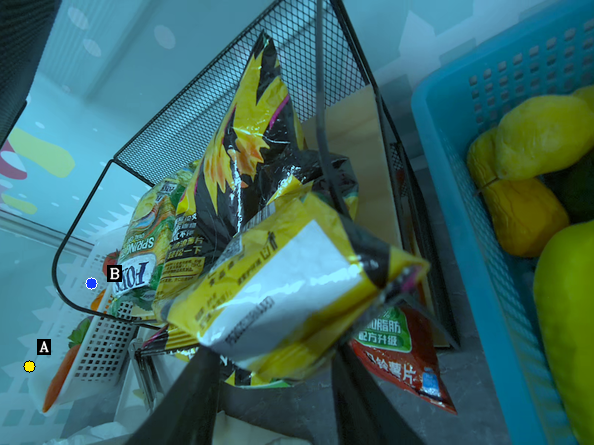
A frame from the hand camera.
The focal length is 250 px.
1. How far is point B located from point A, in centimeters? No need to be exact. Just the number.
22
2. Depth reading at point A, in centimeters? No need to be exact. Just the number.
59
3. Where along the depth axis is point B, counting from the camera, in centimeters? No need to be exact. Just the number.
65
